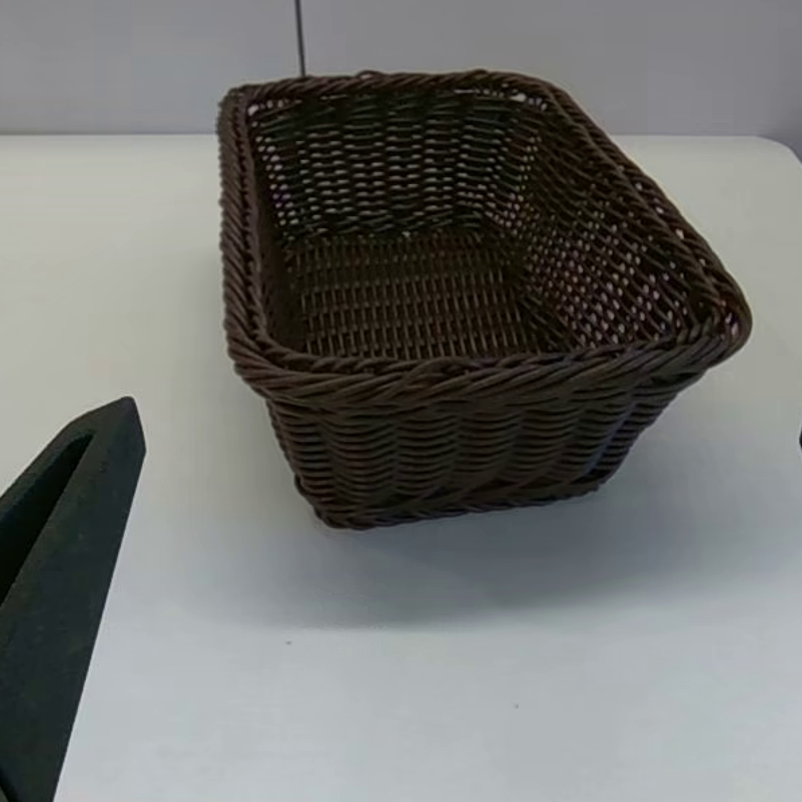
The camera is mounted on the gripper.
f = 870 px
* **the dark basket at (458,265) measured width (cm):** 19.4
